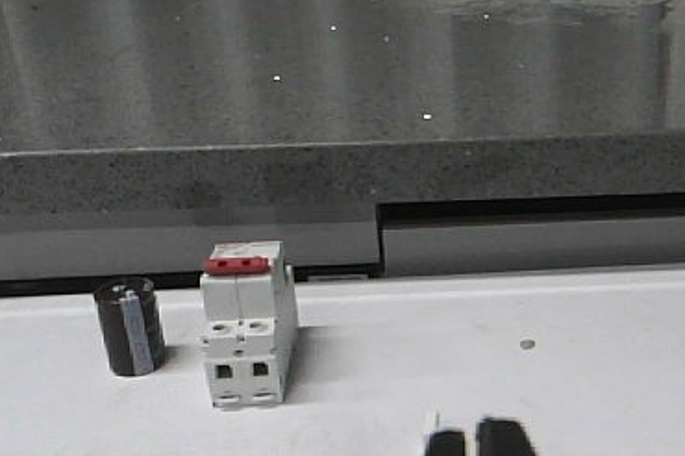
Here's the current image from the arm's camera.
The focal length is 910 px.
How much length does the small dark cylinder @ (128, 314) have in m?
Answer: Somewhere around 0.051 m.
